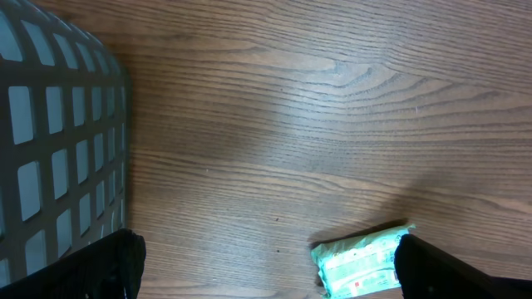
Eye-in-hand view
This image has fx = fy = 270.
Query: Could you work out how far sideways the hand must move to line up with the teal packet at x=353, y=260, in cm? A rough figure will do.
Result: right by 10 centimeters
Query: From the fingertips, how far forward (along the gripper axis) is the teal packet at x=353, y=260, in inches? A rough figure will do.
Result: 6 inches
